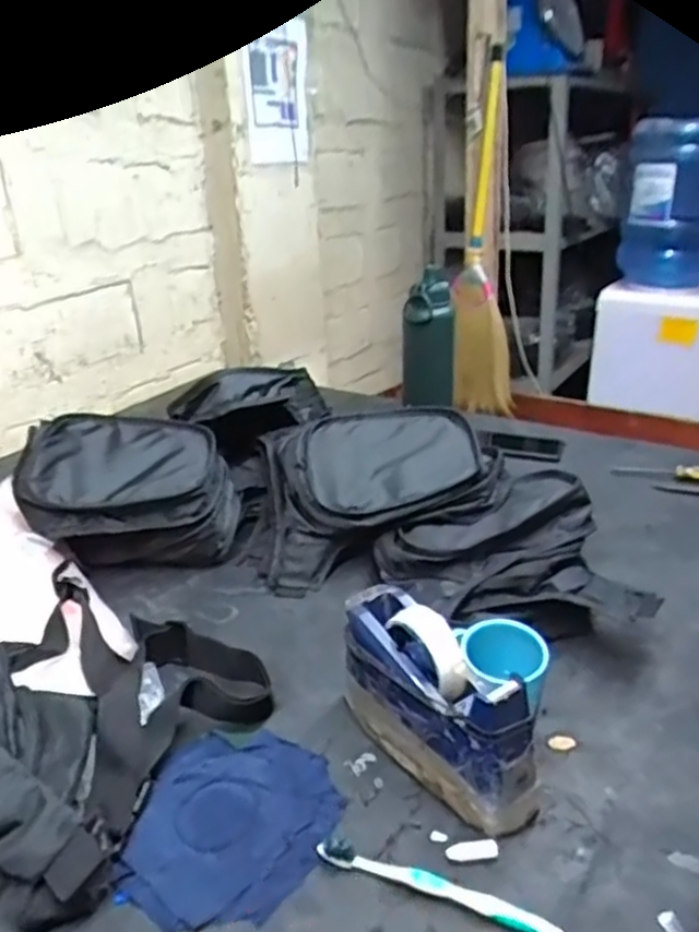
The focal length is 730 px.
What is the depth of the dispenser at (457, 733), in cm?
62.2
